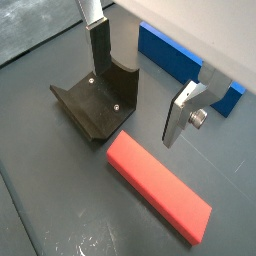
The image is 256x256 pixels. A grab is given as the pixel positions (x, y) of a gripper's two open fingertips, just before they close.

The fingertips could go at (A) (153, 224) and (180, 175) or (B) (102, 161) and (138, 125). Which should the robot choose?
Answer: A

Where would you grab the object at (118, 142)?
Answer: [[133, 208], [170, 163]]

